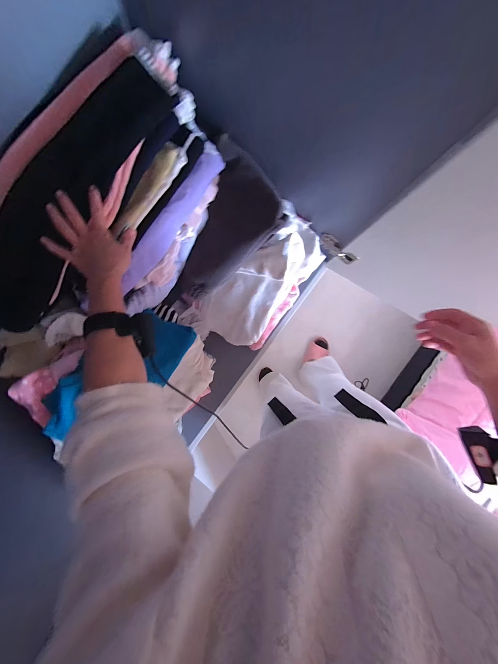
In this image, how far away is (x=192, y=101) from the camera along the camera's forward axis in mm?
427

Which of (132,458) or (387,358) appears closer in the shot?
(132,458)

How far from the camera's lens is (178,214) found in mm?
507

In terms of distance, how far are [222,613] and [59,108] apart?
668 mm

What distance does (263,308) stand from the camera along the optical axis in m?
0.60

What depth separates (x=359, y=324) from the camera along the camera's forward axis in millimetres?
1303

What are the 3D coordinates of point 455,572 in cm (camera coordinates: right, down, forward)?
(13.0, 15.2, 15.9)

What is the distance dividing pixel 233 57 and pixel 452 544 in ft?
2.43

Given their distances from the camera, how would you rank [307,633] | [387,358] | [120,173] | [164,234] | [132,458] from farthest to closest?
[387,358], [164,234], [120,173], [132,458], [307,633]

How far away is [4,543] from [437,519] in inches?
36.19

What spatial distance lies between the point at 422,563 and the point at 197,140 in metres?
0.61

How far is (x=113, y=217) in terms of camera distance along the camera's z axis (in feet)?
1.42

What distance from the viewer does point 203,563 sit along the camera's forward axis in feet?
0.56

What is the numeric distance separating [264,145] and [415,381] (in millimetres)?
1092

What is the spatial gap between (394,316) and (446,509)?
3.661 ft

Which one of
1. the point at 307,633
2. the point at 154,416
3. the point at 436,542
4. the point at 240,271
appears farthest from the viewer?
the point at 240,271

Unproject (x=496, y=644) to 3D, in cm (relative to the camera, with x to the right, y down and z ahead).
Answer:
(12.7, 16.0, 12.9)

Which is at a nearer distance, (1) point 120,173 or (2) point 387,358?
(1) point 120,173

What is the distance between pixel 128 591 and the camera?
164 millimetres

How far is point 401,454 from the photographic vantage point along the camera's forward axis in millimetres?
319

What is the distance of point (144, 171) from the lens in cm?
44.1

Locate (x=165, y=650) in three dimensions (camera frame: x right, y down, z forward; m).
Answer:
(-0.044, 0.167, 0.132)

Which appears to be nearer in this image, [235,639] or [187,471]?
[235,639]
